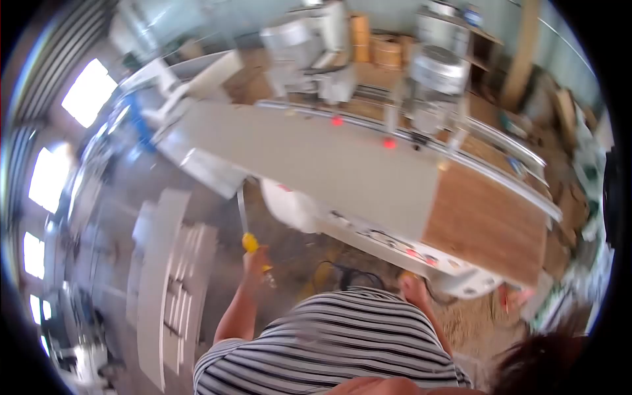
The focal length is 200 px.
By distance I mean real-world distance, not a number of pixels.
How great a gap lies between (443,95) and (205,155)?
133.3cm

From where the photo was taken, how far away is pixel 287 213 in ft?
3.180

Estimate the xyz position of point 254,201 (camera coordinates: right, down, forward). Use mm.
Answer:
(-470, 29, 1602)

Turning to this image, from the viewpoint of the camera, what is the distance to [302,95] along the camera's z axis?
736mm

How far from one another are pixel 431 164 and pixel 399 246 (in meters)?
0.342

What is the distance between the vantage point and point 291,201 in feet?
2.991

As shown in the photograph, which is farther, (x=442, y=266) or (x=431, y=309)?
(x=431, y=309)

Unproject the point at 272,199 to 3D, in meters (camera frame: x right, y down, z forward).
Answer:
(-0.183, 0.007, 0.939)

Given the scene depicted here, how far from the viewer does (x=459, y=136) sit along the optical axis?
0.489 meters

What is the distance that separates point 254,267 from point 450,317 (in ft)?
4.407

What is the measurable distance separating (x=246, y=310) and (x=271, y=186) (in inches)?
22.67

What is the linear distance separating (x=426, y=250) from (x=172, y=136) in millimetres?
1791

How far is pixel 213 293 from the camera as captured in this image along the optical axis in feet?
4.392

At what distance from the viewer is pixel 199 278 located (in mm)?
1173

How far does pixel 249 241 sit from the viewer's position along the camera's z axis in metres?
0.571

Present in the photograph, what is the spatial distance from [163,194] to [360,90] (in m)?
1.506

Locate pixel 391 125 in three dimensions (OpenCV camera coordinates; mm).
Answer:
(275, -250, 628)

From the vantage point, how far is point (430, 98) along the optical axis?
0.399m

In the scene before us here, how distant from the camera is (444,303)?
1.016 m
